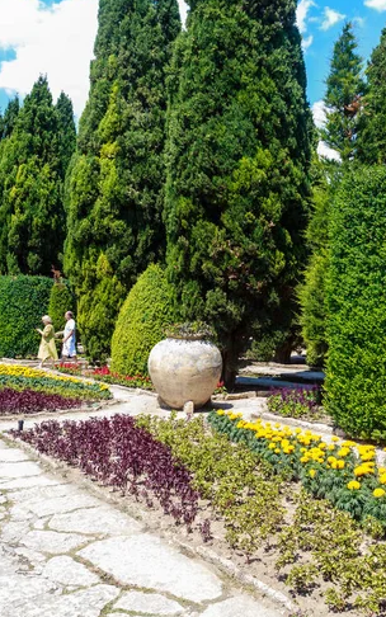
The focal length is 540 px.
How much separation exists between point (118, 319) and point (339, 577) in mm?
9887

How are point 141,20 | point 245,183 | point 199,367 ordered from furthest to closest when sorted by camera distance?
1. point 141,20
2. point 245,183
3. point 199,367

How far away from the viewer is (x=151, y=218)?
13016mm

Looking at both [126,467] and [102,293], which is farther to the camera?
[102,293]

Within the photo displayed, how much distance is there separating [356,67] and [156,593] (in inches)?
385

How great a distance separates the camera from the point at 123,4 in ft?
44.7

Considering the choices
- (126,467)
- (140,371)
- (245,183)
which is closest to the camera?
(126,467)

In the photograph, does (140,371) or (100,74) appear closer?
(140,371)

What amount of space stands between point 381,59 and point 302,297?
222 inches

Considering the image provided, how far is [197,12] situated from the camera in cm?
1016

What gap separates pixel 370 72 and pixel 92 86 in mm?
7409

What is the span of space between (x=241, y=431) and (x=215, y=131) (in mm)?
6098

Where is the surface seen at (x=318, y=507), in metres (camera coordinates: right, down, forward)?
(0.78, 1.24, 3.42)

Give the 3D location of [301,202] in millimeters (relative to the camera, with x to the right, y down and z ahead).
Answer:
(2049, -2004, 10108)

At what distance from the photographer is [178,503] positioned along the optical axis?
3.91m

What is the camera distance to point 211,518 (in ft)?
12.2

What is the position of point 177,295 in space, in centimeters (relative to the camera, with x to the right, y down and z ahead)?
(-31, -27, 1059)

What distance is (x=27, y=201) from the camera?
62.2ft

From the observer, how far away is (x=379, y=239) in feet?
21.1

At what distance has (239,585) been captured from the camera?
9.29ft

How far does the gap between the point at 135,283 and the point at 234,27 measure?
248 inches

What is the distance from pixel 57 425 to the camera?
6294 mm
